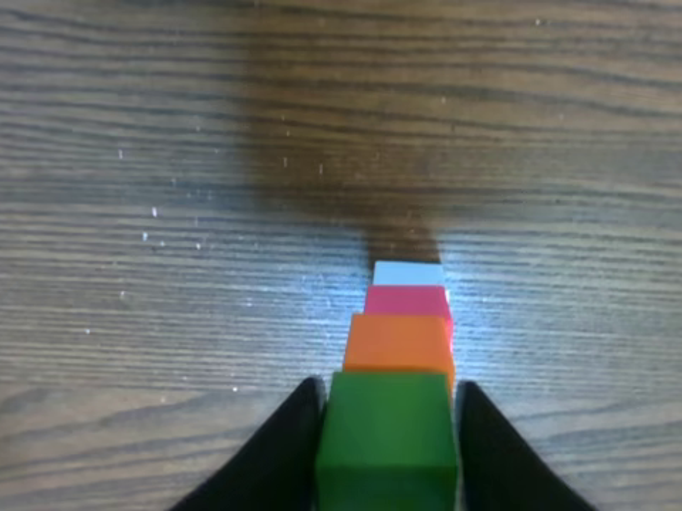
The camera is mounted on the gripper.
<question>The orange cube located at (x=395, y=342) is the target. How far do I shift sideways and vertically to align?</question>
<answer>0.0 inches to the right, 0.1 inches up</answer>
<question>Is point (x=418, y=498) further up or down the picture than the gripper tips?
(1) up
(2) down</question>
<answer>(2) down</answer>
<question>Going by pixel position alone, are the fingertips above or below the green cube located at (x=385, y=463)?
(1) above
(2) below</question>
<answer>(1) above</answer>
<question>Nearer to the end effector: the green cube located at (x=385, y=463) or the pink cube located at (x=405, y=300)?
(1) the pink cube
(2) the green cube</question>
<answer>(2) the green cube</answer>
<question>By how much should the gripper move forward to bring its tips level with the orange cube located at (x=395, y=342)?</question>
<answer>0.7 inches</answer>
